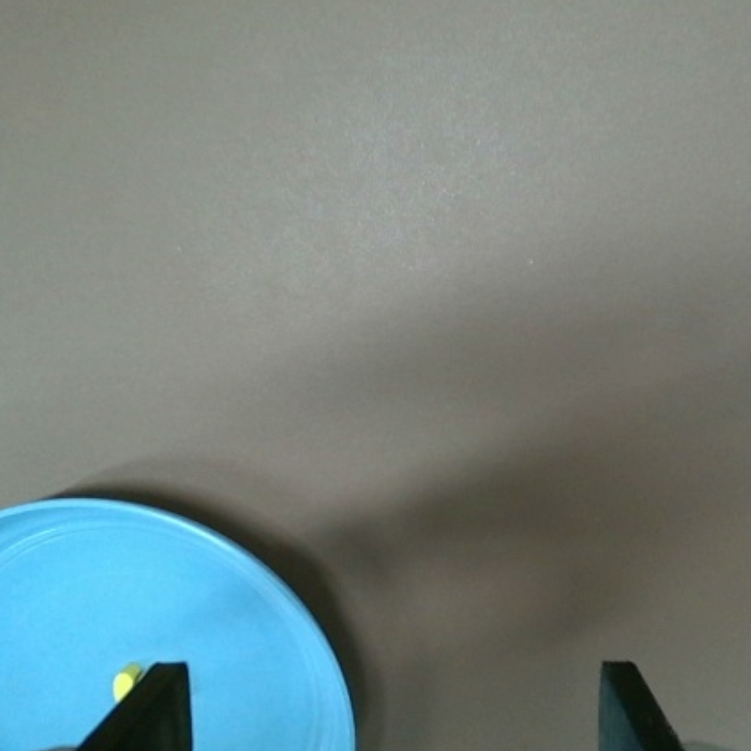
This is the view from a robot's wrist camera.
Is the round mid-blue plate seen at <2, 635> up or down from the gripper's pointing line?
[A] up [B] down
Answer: B
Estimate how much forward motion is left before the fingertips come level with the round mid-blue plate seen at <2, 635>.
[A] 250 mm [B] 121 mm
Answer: B
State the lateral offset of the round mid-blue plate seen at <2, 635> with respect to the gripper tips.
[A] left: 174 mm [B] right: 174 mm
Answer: A
